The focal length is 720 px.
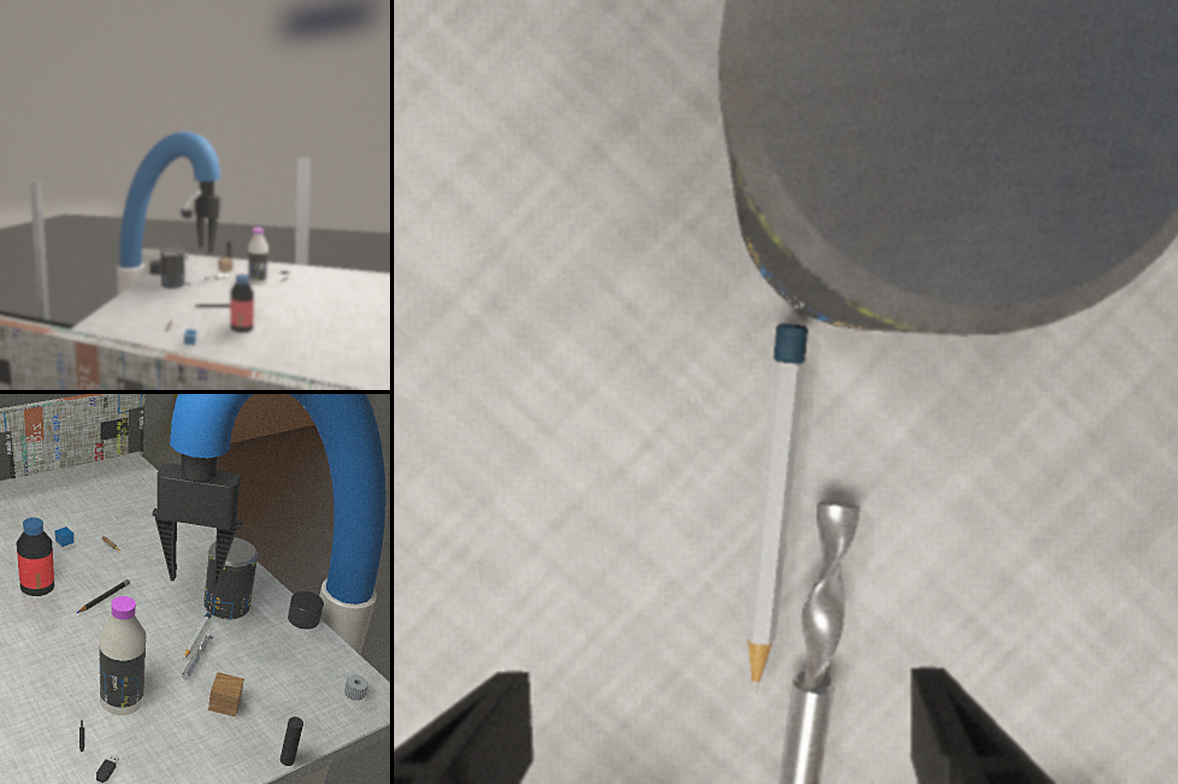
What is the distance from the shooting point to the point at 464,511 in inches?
8.24

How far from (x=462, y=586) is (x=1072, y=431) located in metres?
0.19

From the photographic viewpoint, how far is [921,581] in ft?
0.71

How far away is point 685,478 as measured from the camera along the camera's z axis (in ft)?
0.69

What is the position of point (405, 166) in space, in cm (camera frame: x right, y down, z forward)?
(-10.6, -6.3, 19.9)

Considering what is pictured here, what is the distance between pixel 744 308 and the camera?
0.21 meters

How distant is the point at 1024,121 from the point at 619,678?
0.622 ft

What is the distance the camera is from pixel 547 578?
0.21m

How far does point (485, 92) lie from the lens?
0.652 feet

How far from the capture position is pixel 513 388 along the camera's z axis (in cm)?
20.7

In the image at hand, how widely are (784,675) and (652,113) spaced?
0.17 meters

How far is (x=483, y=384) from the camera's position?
206 mm

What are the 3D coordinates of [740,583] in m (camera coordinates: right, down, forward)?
(-0.014, 0.057, 0.215)

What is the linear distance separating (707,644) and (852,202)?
0.16m

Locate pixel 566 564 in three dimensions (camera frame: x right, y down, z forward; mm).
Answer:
(-65, 51, 212)

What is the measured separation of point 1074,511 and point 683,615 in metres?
0.12

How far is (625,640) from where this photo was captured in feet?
0.70
